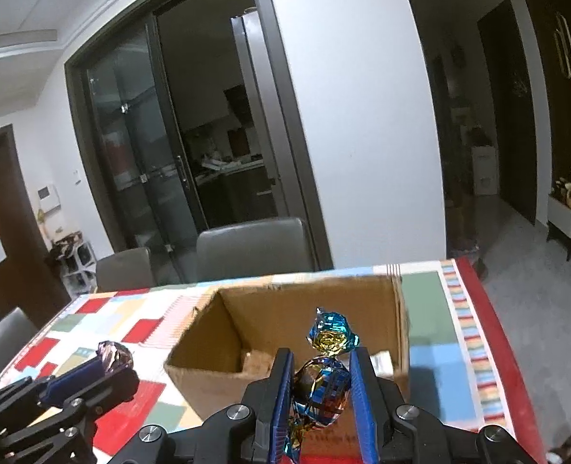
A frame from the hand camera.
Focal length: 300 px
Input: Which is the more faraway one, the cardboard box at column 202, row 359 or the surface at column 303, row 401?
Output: The cardboard box at column 202, row 359.
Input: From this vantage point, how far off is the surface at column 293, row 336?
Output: 37.7 centimetres.
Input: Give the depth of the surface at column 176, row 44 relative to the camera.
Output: 305.8 centimetres.
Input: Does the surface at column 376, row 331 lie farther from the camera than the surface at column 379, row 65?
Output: No.
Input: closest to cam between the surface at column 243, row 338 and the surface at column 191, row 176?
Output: The surface at column 243, row 338.
